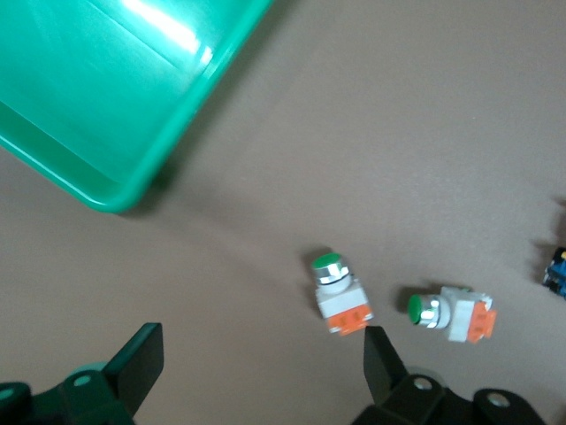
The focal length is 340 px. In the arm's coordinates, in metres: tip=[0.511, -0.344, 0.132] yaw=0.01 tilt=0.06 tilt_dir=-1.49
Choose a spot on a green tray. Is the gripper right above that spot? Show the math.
Green tray: pixel (107, 80)
Where the gripper would land: (273, 264)
Gap right in the image ≈ -0.127 m
Gap up in the image ≈ 0.155 m
Image right, in the arm's axes = (cos(yaw), sin(yaw)) = (cos(0.01), sin(0.01)) = (1.000, 0.010)
Image up, in the arm's axes = (-sin(yaw), cos(yaw)) = (-0.010, 1.000)
Move = gap right × image right + gap up × image up = -0.127 × (1.000, 0.010) + 0.155 × (-0.010, 1.000) = (-0.129, 0.154) m
New position = tip + move = (0.511, -0.344) + (-0.129, 0.154) = (0.382, -0.190) m
Length of the move = √((-0.129)² + 0.154²) = 0.201 m
Lined up (within 0.02 m)? 0.201 ≥ 0.02, so no
